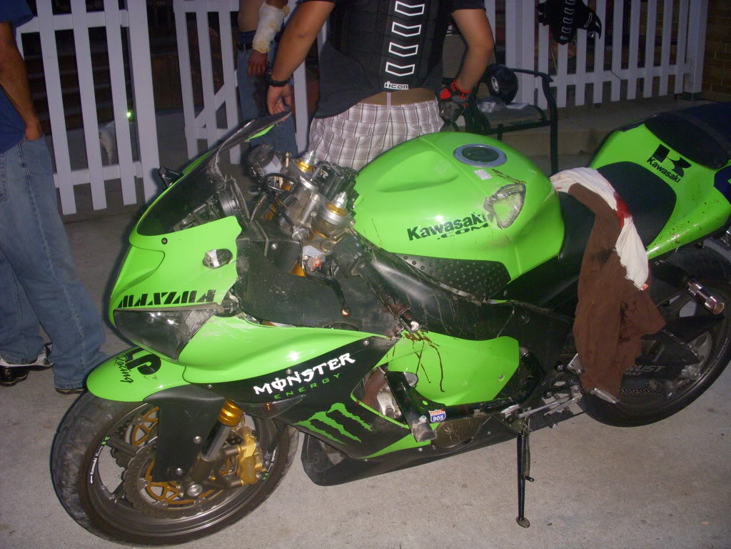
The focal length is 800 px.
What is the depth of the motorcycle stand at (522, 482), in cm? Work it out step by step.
Endpoints: (525, 427), (524, 527)
Physical span ~ 25.7 cm
Span in the image = sqrt((525 - 524)**2 + (527 - 427)**2) = 100 px
Distance = focal length * physical span / span in the image = 800 * 25.7 / 100 = 205.6 cm
